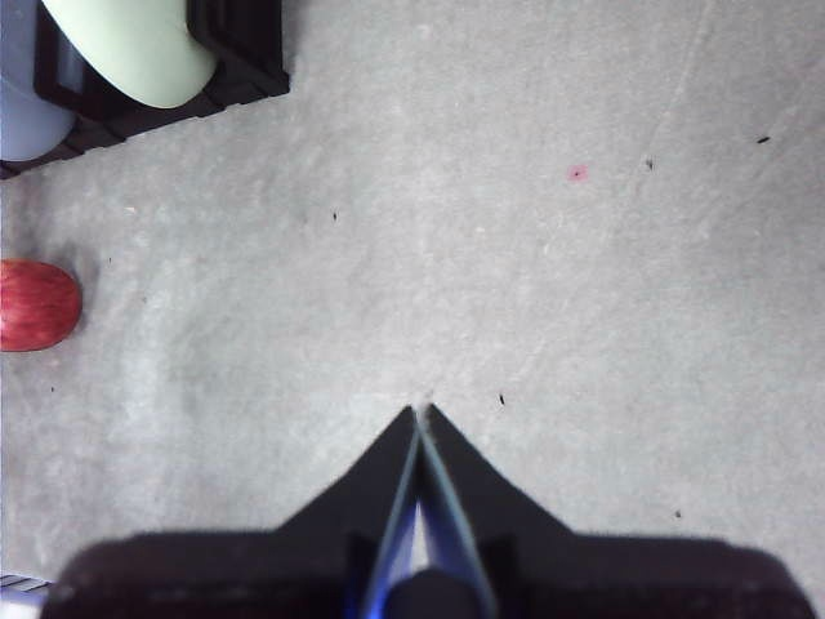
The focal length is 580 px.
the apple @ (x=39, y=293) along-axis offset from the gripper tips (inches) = 11.9
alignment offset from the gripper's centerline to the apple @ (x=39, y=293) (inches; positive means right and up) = -11.4, -3.1
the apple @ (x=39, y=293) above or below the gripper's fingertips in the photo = above
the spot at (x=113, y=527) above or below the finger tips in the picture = below
